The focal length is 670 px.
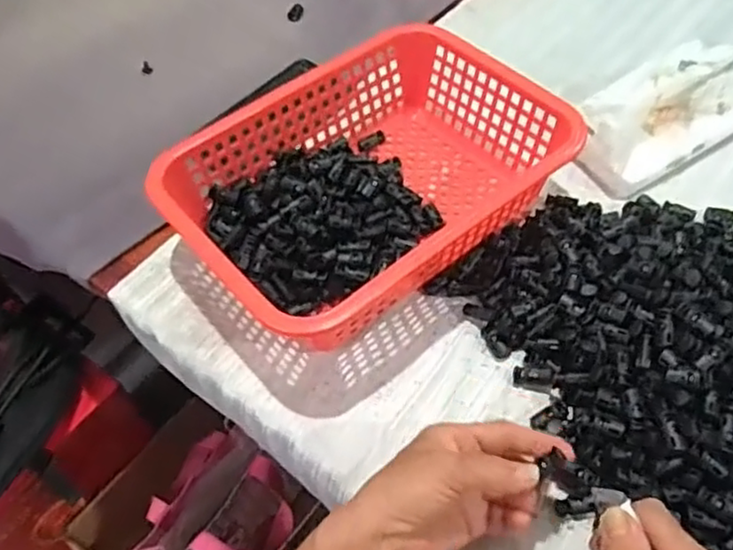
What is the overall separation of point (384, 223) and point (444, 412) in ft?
0.54

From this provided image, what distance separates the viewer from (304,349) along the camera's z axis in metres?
0.51

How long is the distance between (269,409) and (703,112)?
45.1 centimetres

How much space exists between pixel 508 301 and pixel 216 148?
259mm

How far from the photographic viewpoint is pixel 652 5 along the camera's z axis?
28.65 inches

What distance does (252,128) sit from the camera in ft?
1.82

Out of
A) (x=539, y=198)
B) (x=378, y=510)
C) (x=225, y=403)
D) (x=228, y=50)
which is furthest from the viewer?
(x=228, y=50)

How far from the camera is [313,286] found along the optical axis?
0.52 metres

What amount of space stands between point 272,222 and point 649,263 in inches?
11.30

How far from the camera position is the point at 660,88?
55.2cm

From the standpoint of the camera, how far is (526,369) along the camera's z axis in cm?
47.6

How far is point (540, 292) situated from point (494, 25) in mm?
364

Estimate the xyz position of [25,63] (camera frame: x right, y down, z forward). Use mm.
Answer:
(-348, -215, 713)

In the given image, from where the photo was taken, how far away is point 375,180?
0.57 m

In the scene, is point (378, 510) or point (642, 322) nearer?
point (378, 510)

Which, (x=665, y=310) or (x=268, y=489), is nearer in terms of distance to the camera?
(x=665, y=310)

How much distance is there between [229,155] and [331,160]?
8.5cm

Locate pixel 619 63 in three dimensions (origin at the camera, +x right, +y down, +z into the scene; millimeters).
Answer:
(255, -212, 677)

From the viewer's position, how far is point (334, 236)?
20.94 inches

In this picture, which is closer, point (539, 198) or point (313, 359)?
point (313, 359)

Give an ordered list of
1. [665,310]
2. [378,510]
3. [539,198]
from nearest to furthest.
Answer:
[378,510]
[665,310]
[539,198]

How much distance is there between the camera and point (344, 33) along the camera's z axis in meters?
0.75

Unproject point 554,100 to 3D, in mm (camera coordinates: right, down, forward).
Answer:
(149, -137, 533)
